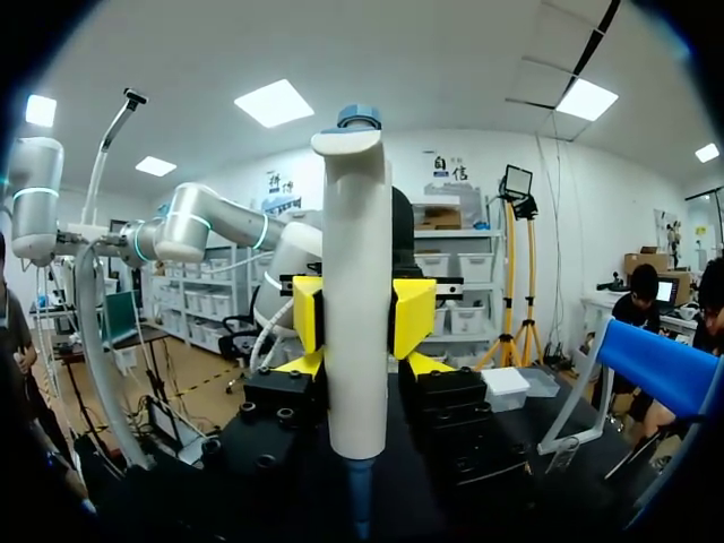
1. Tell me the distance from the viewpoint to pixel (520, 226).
2045 mm
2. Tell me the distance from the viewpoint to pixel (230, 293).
2452 mm
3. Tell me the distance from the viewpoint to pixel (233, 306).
2271 mm
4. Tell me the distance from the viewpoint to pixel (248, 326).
2190 mm
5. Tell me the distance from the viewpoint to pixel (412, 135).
2369 mm
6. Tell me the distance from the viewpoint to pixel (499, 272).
1916 mm
